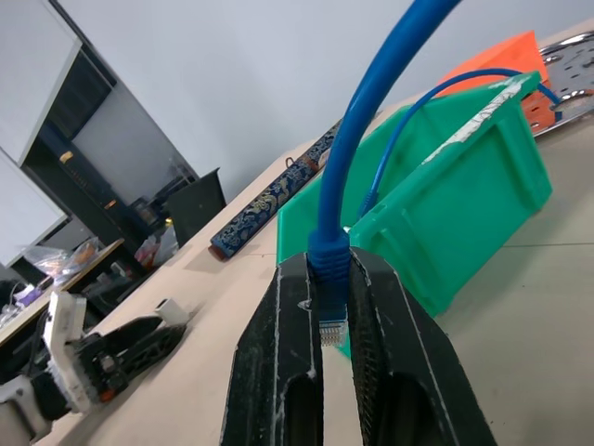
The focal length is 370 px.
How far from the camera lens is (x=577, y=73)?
0.30 m

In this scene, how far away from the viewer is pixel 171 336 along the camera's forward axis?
0.37 m

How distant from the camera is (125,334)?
1.254ft

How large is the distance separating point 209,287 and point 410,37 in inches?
17.05

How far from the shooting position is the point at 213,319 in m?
0.37

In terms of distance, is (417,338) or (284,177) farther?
(284,177)

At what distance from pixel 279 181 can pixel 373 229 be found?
390 millimetres

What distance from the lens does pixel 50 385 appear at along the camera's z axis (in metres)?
0.33

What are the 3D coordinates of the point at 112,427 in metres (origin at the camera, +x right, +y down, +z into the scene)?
(-0.155, 0.176, 0.312)

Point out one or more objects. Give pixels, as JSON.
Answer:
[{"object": "clear plug", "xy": [330, 333]}]

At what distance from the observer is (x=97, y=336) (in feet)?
1.19

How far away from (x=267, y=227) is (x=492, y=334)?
1.228 feet

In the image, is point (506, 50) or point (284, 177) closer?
point (506, 50)

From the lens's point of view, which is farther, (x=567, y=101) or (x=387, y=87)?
(x=567, y=101)

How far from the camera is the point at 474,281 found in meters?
0.20

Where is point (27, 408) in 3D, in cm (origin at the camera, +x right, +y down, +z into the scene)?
(-23.2, 16.2, 31.7)

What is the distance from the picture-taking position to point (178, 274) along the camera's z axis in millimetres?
608
